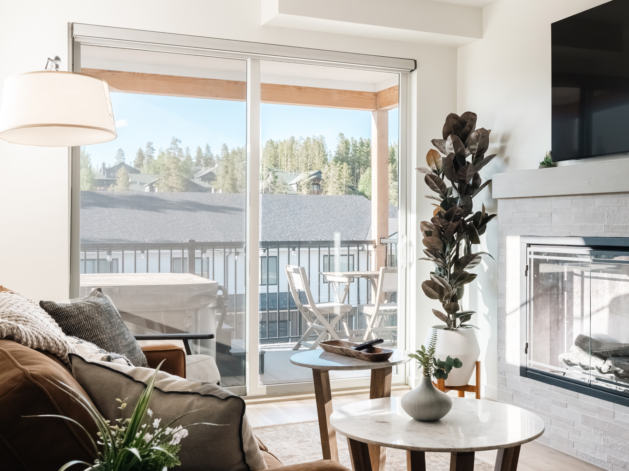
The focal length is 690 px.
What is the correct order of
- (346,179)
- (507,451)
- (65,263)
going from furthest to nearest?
(346,179) > (65,263) > (507,451)

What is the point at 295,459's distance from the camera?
337 centimetres

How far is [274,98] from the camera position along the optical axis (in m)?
4.62

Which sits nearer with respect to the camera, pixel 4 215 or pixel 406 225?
pixel 4 215

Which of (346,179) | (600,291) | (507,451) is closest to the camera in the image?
(507,451)

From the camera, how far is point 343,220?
4.84m

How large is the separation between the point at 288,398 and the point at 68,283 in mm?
1581

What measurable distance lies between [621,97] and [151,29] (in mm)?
2727

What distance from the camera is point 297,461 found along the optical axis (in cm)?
336

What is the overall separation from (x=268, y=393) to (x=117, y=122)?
78.5 inches

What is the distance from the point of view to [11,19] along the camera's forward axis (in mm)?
3935

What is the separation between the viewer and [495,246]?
4436mm

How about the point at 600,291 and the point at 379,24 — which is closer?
the point at 600,291

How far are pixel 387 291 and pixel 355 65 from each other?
1.61 metres

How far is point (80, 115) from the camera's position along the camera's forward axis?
2.26m

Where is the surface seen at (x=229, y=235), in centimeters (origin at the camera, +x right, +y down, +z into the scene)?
(-55, 0, 451)

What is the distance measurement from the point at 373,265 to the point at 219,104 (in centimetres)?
154

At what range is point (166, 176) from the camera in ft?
14.4

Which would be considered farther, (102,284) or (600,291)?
(102,284)

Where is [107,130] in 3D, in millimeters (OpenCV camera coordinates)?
(-712, -362, 2398)

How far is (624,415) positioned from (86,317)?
244cm

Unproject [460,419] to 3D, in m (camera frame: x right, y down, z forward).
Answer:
(0.49, 0.62, 2.30)

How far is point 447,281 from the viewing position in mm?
4283
